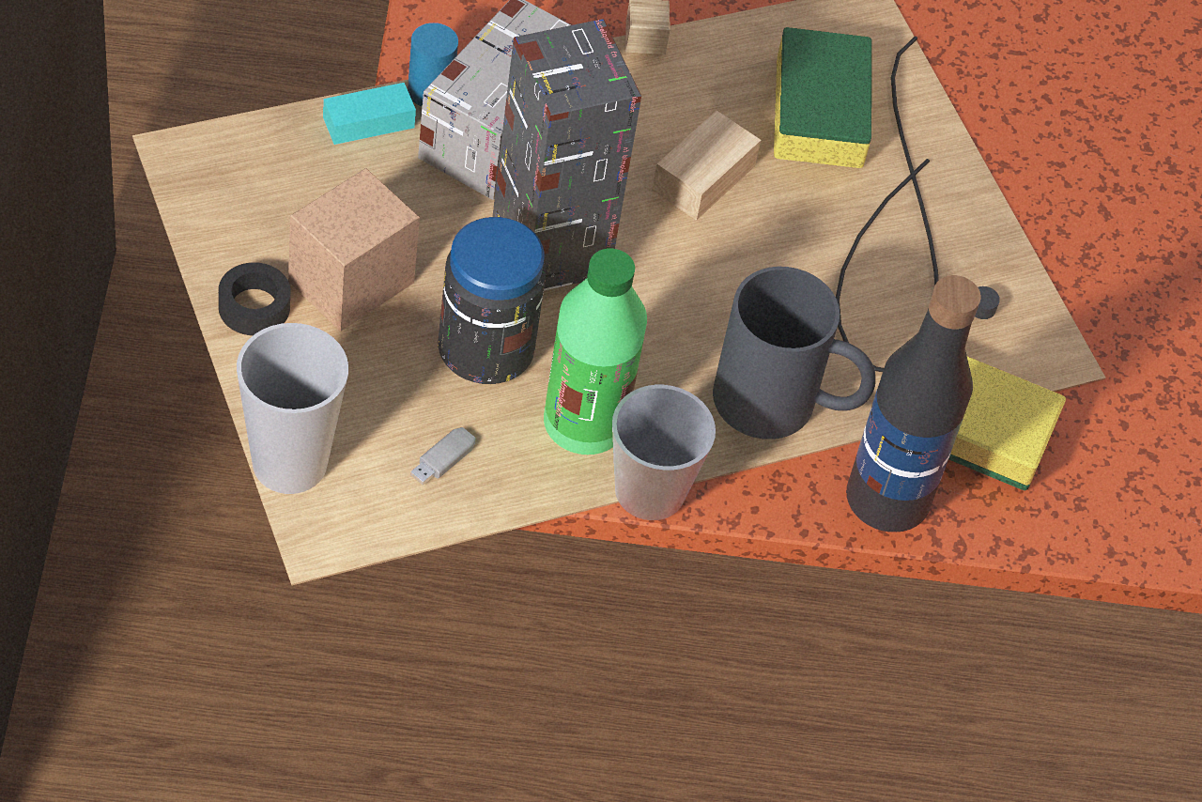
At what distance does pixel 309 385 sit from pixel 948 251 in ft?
1.663

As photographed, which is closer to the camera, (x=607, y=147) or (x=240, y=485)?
(x=607, y=147)

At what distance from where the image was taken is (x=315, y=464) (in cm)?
190.2

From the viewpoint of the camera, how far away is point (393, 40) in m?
2.176

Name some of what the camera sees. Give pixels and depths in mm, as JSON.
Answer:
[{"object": "cup", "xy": [658, 449], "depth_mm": 1957}]

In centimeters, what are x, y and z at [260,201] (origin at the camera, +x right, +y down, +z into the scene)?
(-24.8, -14.5, 206.9)

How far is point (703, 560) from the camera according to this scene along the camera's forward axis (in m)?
2.796

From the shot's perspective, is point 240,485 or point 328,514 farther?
point 240,485

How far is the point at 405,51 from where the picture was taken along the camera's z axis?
2171mm

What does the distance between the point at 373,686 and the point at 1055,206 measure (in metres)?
0.872

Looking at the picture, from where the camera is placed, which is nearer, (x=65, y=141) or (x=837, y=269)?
(x=837, y=269)

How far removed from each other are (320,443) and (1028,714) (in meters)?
1.077

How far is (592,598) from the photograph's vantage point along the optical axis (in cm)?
275.7

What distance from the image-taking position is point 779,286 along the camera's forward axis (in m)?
1.965

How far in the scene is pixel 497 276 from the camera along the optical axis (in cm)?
190.9

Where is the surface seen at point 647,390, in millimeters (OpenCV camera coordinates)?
(31, -7, 1912)

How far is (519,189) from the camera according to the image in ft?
6.543

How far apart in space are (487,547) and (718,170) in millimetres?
780
